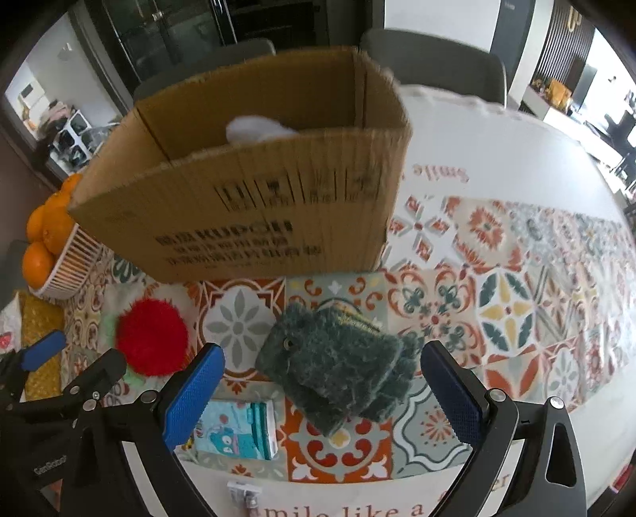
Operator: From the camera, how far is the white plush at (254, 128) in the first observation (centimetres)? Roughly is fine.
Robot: 20 centimetres.
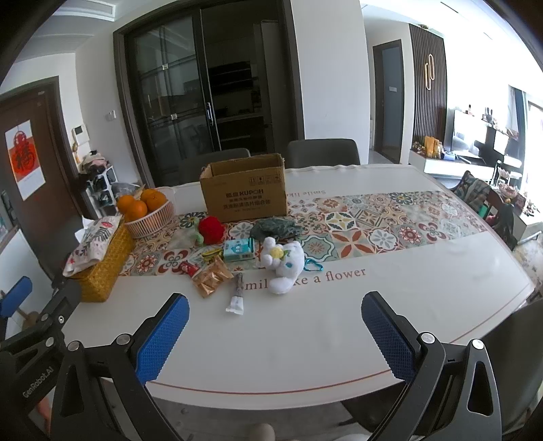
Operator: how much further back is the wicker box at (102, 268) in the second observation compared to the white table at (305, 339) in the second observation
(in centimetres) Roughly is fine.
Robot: 9 centimetres.
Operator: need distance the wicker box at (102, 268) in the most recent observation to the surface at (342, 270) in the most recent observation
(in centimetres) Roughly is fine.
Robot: 61 centimetres.
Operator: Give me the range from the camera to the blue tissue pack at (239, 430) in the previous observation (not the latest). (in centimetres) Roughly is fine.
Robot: 16 centimetres.
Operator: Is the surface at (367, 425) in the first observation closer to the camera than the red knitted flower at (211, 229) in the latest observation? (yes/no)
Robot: Yes.
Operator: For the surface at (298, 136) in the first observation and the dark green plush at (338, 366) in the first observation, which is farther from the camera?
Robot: The dark green plush at (338, 366) in the first observation.
